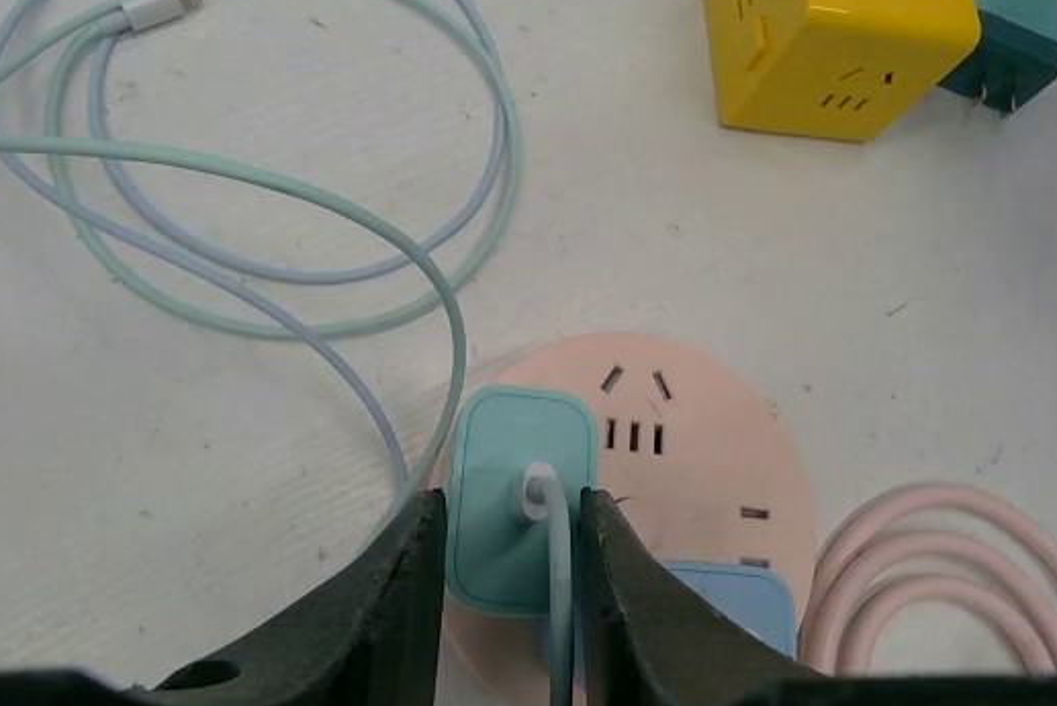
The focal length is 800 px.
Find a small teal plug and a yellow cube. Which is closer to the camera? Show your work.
Small teal plug: pixel (1013, 60), depth ≈ 28.6 cm
Yellow cube: pixel (841, 3), depth ≈ 22.1 cm
Comparison: 22.1 < 28.6
Closer: yellow cube
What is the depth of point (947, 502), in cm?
25.2
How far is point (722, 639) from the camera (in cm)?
8.3
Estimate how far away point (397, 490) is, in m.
0.21
